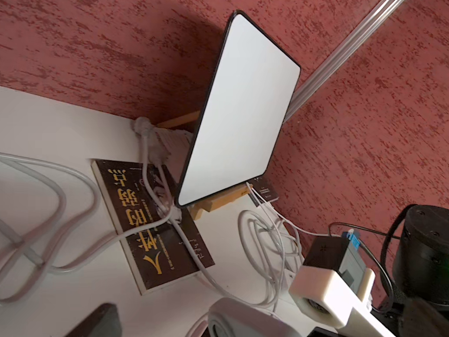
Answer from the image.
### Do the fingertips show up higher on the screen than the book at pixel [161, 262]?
No.

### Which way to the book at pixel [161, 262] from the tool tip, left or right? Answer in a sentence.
The book at pixel [161, 262] is positioned to the gripper's left.

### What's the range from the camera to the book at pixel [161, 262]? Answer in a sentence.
Seen from the camera, the book at pixel [161, 262] lies at a depth of 421 mm.

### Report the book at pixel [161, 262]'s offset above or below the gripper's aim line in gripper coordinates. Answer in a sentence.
The gripper's vertical error to the book at pixel [161, 262], expressed in its own frame, is 238 mm down.

